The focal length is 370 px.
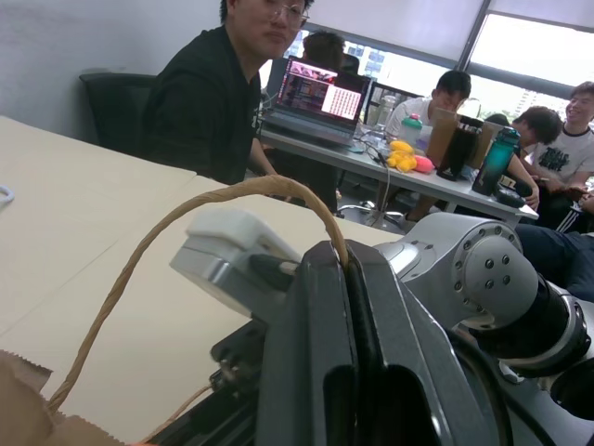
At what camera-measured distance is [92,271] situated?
38.0cm

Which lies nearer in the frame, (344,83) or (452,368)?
(452,368)

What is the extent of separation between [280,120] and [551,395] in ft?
3.25

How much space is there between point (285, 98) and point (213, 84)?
1.188 ft

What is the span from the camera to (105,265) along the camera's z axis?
15.49 inches

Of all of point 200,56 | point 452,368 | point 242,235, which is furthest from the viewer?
point 200,56

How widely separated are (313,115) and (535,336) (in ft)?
3.42

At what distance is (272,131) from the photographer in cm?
109.5

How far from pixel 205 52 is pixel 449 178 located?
0.78 meters

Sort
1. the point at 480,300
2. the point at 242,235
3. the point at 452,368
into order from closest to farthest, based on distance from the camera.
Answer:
the point at 452,368 < the point at 242,235 < the point at 480,300

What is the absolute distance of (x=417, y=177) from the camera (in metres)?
1.05

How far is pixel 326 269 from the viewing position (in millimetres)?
75

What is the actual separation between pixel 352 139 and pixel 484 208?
432 mm

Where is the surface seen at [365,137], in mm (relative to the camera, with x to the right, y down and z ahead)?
(228, -295, 1226)

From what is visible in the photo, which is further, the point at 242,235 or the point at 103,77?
the point at 103,77

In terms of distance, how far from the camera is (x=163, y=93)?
2.750 feet

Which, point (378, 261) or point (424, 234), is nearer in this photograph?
point (378, 261)

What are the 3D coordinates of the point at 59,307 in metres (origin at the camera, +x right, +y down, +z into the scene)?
(-0.217, 0.075, 0.329)

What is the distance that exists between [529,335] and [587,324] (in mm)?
51

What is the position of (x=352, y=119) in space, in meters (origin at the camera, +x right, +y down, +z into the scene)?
(0.176, -0.338, 1.170)

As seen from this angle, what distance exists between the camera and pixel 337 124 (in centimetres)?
118.3

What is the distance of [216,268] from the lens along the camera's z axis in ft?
0.43

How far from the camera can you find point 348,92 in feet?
3.78
